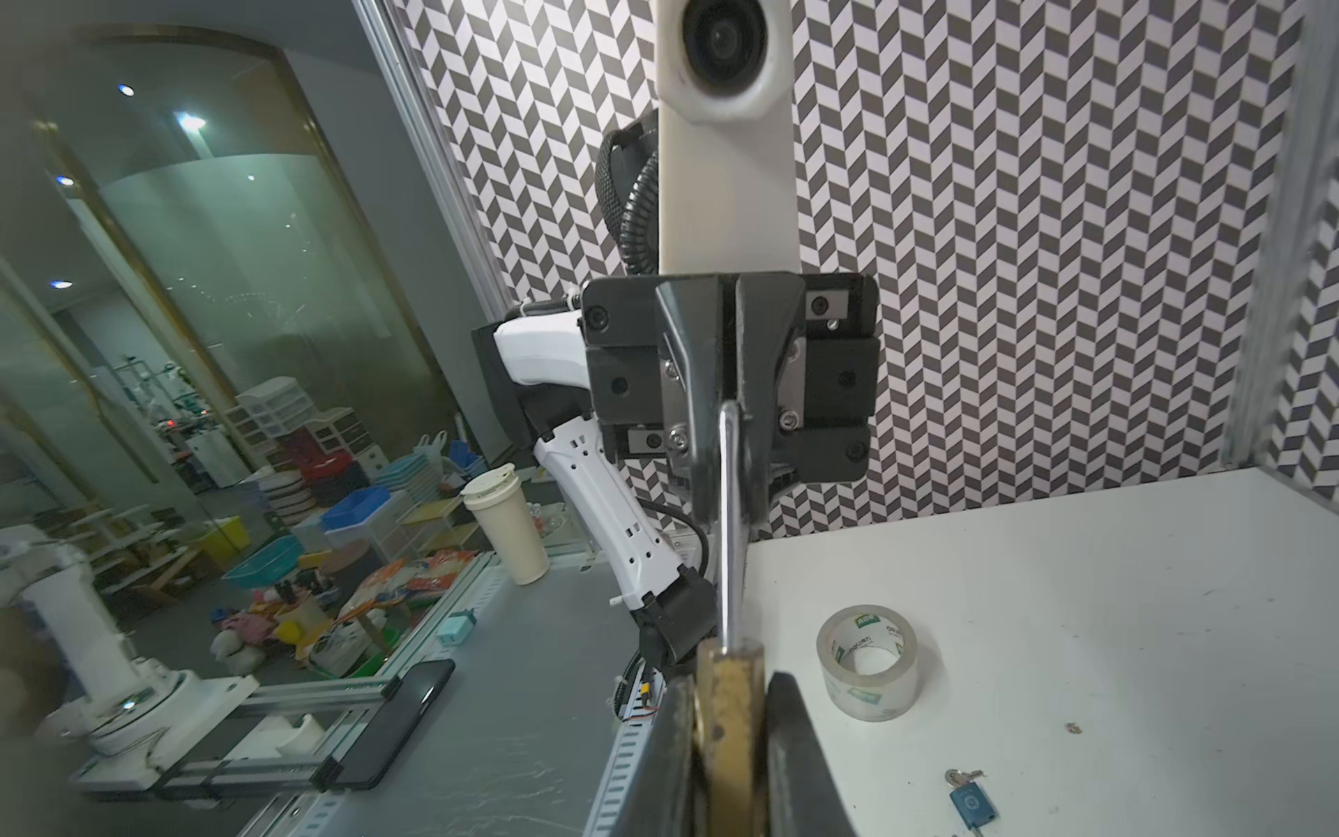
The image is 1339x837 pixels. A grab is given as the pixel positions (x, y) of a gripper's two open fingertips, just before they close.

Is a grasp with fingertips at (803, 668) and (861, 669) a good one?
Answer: Yes

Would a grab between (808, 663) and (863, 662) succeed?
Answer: Yes

